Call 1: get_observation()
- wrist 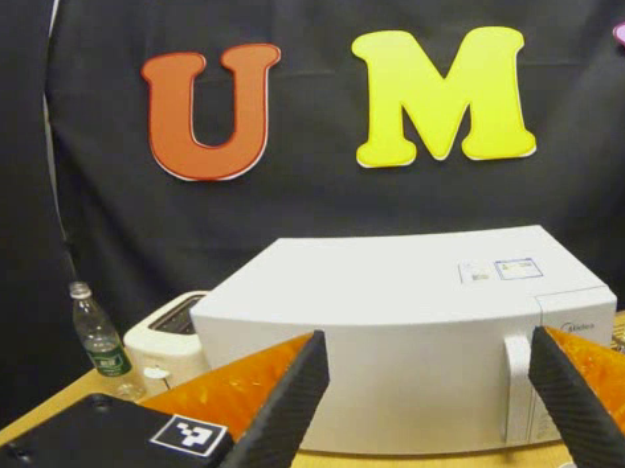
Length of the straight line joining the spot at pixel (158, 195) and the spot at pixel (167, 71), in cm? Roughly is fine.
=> It comes to 28 centimeters.
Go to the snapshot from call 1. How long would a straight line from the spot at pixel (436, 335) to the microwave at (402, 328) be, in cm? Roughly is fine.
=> Best guess: 3 centimeters.
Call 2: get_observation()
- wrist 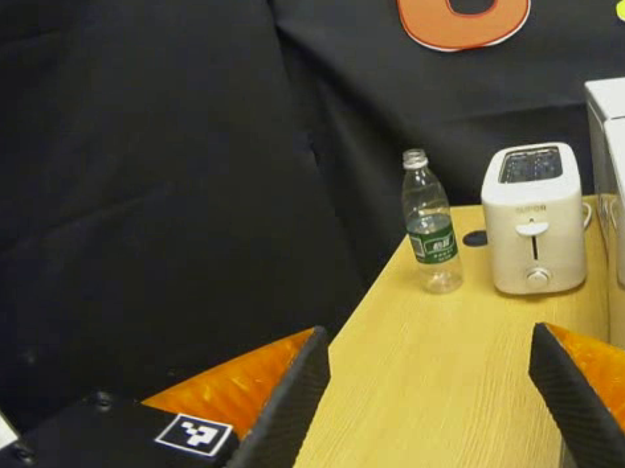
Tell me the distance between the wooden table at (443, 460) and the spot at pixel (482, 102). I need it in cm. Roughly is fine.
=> Roughly 70 centimeters in a straight line.
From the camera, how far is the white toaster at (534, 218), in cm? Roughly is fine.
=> Maybe 42 centimeters.
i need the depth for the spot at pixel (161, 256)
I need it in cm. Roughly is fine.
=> Roughly 71 centimeters.
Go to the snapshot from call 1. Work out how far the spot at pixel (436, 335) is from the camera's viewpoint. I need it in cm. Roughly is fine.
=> Depth: 34 centimeters.
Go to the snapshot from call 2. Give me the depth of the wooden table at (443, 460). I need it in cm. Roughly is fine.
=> 31 centimeters from the camera.
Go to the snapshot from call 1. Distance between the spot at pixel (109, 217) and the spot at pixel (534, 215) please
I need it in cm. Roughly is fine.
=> Somewhere around 88 centimeters.
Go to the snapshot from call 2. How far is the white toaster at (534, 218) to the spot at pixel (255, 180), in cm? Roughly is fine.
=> Looks like 52 centimeters.
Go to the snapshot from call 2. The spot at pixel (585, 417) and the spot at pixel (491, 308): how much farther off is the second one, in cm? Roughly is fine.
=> Looks like 39 centimeters.
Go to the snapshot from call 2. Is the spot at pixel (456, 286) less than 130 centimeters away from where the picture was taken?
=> Yes
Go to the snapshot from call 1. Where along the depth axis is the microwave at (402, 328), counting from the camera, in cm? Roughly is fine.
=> Approximately 34 centimeters.
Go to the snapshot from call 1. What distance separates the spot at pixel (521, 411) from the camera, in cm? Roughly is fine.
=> About 35 centimeters from the camera.
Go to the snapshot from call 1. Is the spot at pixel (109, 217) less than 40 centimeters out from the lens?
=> No
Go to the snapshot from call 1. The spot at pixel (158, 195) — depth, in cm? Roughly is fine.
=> About 85 centimeters.
